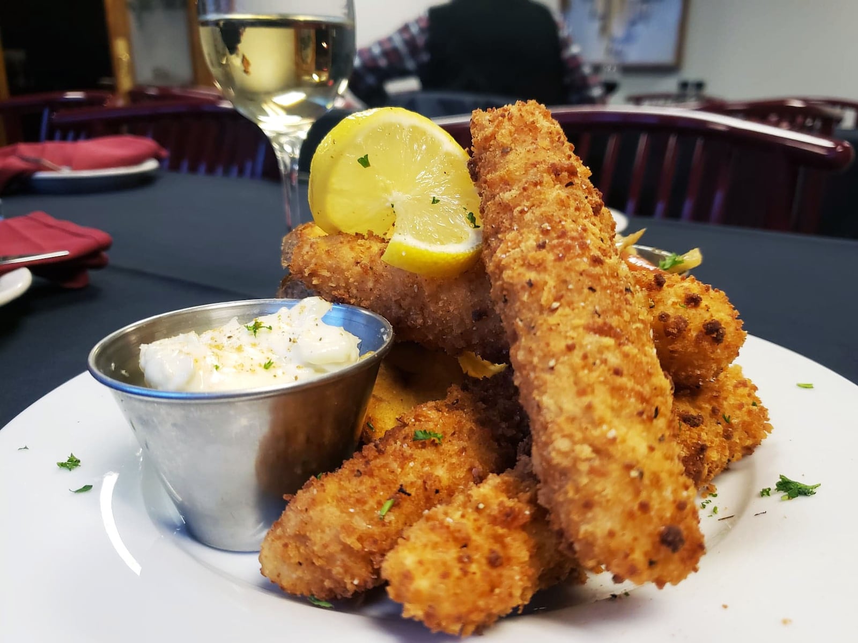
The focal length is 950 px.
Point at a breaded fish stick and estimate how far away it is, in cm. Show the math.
Location: (580, 352)
Endpoints: (504, 109), (659, 585)
Size in pixels = √((659 - 504)² + (585 - 109)²) = 501 px
Real size ≈ 10.5 cm
Depth = focal length · real size / size in pixels = 950 · 10.5 / 501 = 19.9 cm
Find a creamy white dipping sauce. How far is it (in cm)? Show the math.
Location: (251, 351)
Endpoints: (141, 368), (360, 339)
Size in pixels = √((360 - 141)² + (368 - 339)²) = 221 px
Real size ≈ 5.1 cm
Depth = focal length · real size / size in pixels = 950 · 5.1 / 221 = 21.9 cm
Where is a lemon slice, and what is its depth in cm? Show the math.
Location: (398, 189)
Endpoints: (330, 133), (479, 253)
Size in pixels = √((479 - 330)² + (253 - 133)²) = 191 px
Real size ≈ 5.0 cm
Depth = focal length · real size / size in pixels = 950 · 5.0 / 191 = 24.9 cm
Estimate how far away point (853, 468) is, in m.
0.217
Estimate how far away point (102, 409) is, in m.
0.245
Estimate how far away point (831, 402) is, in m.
0.239
